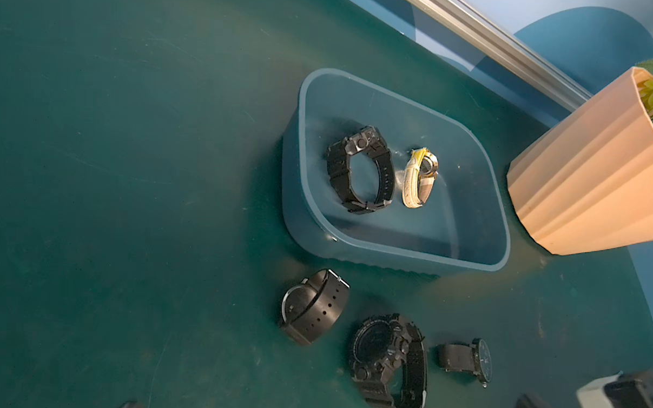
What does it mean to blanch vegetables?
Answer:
Boil them briefly, then cool them quickly
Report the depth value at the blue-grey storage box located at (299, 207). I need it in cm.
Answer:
27.4
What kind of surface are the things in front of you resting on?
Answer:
They are on a dark green, lightly scratched flat surface.
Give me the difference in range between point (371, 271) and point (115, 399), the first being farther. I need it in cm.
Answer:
12.7
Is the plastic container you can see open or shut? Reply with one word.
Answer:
Open
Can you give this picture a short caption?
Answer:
Watches in and around a blue bin
